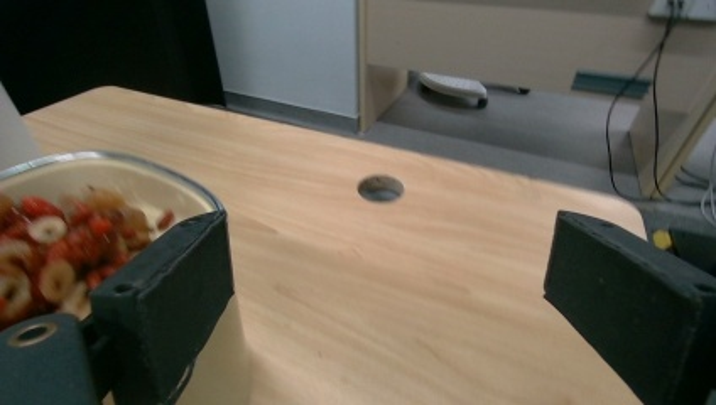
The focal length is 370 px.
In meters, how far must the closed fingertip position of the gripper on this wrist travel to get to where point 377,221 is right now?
0.242

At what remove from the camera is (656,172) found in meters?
1.349

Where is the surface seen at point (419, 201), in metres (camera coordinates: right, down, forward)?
(0.064, -0.001, 0.377)

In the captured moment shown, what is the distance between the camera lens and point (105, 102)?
0.580 metres

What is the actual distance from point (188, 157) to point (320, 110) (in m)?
1.354

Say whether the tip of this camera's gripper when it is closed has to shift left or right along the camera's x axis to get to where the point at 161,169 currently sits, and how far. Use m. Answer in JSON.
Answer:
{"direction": "left", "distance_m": 0.111}

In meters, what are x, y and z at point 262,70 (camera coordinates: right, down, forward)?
(-0.449, -0.628, 1.734)

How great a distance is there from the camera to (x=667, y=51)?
3.526 feet

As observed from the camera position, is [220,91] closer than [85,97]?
No

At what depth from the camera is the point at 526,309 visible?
0.903 ft

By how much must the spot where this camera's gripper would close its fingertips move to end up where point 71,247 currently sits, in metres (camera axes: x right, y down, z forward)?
(-0.139, 0.014, 0.054)

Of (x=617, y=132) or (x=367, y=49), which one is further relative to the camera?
(x=617, y=132)

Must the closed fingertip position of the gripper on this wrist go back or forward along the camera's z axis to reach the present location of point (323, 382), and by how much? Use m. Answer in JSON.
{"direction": "forward", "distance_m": 0.122}

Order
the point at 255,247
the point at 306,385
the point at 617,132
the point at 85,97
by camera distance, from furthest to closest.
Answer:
the point at 617,132
the point at 85,97
the point at 255,247
the point at 306,385

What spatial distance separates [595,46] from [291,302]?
131.2cm

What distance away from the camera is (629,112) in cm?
182.5

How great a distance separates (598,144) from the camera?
5.334 feet

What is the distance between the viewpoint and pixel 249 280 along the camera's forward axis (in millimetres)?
299

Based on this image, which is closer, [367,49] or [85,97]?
[85,97]

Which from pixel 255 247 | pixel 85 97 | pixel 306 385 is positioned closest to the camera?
pixel 306 385

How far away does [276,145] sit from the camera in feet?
1.528

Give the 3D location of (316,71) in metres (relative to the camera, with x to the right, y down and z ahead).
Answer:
(-0.182, -0.583, 1.635)

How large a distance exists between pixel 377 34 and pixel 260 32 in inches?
21.59

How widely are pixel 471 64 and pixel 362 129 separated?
1.855 ft

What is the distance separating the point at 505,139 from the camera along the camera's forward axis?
1.672m

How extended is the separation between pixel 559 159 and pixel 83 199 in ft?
5.534

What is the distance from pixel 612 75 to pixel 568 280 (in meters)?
1.411
